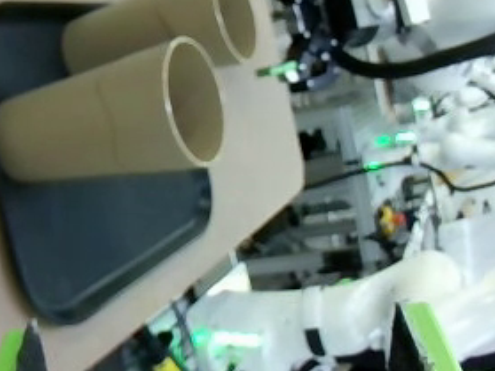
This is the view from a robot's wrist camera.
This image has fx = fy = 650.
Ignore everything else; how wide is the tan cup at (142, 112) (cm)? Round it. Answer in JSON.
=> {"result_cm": 7}
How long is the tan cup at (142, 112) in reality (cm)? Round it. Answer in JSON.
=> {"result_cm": 17}
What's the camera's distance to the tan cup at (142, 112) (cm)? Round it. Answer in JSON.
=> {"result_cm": 39}
